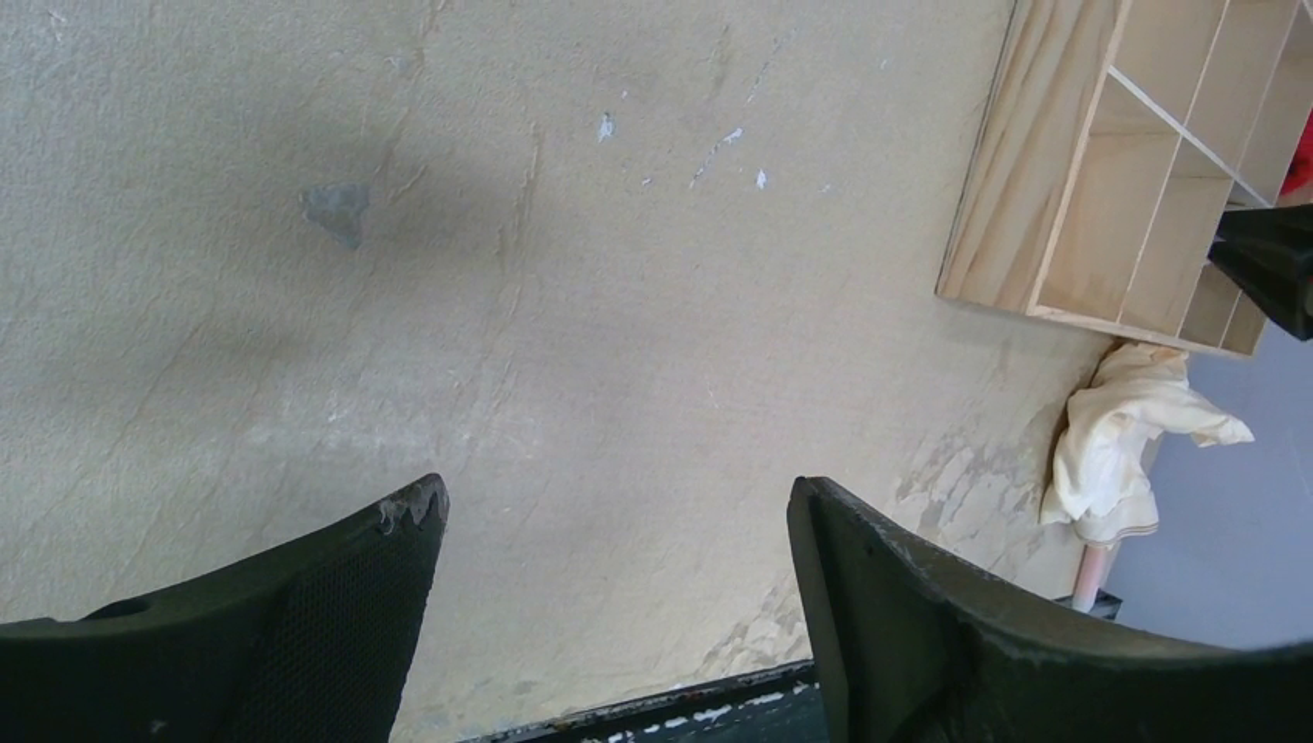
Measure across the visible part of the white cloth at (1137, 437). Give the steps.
Real size ≈ 14.1 cm
Edge pixels: (1047, 522), (1189, 389)
Size in pixels = sqrt((1189 - 1047)^2 + (522 - 389)^2) = 195 px
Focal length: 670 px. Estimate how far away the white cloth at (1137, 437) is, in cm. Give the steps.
Depth = focal length * real size / size in pixels = 670 * 14.1 / 195 = 48.4 cm
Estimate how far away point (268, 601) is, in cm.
8.1
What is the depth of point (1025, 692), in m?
0.063
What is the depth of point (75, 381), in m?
0.151
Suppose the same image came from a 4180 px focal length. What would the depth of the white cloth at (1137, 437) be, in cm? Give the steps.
Depth = focal length * real size / size in pixels = 4180 * 14.1 / 195 = 302.2 cm
